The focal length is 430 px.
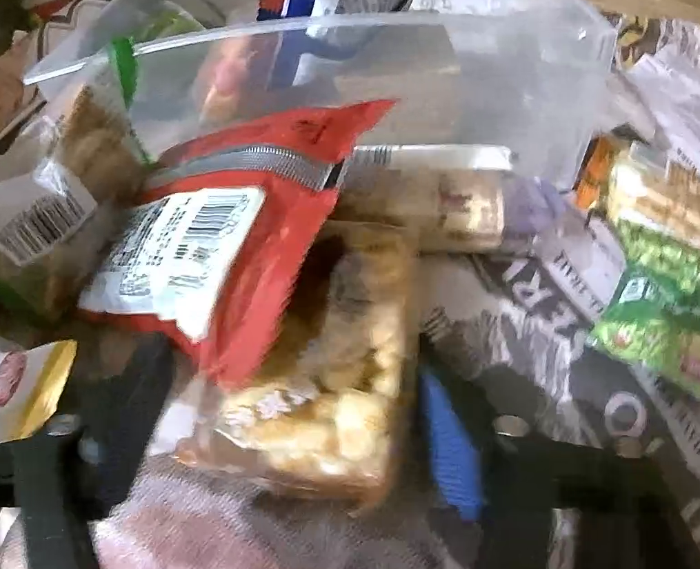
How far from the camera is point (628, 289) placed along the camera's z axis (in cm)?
12.0

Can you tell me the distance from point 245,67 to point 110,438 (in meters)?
0.134

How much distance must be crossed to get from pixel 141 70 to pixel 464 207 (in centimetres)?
13.6

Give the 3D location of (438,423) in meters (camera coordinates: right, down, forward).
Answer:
(0.021, 0.031, 0.092)

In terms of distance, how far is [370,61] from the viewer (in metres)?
0.137

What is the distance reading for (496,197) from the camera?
0.135 meters

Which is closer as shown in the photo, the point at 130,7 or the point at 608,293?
the point at 608,293

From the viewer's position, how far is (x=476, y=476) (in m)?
0.072

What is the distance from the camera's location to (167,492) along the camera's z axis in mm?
108

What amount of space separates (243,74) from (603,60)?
0.450ft

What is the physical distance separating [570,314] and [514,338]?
0.024 m

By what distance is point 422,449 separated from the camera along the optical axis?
11.3 centimetres

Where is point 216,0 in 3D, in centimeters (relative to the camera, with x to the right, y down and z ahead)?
(-9.0, -20.4, 24.8)

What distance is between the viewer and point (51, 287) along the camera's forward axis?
0.116 m

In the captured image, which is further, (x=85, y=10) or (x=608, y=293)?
(x=85, y=10)

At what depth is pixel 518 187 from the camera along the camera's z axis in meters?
0.139

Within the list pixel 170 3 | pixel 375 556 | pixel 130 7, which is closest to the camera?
pixel 375 556

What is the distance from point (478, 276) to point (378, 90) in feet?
0.251

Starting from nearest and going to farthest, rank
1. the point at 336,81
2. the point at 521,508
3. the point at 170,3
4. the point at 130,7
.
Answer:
the point at 521,508 → the point at 336,81 → the point at 130,7 → the point at 170,3

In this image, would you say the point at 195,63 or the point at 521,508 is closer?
the point at 521,508

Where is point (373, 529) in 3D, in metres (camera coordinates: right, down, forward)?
(0.008, 0.065, 0.100)

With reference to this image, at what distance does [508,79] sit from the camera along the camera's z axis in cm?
13.5

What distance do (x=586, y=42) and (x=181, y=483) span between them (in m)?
0.193
